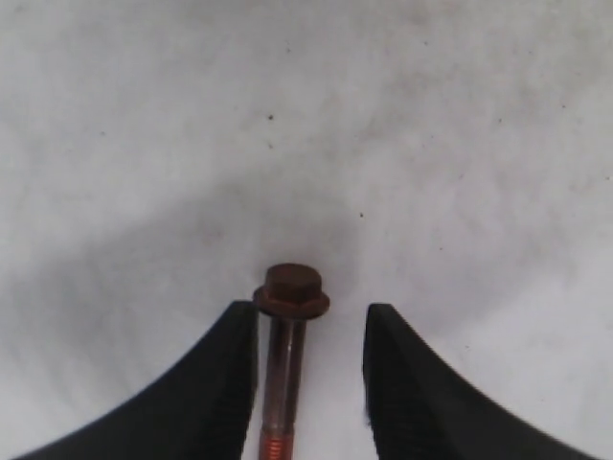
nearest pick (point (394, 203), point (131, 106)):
Point (131, 106)
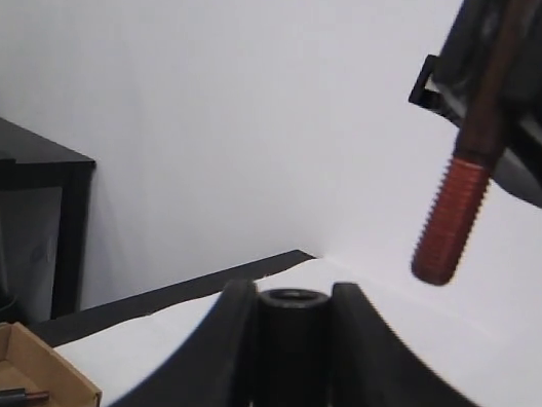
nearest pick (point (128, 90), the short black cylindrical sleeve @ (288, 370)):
The short black cylindrical sleeve @ (288, 370)
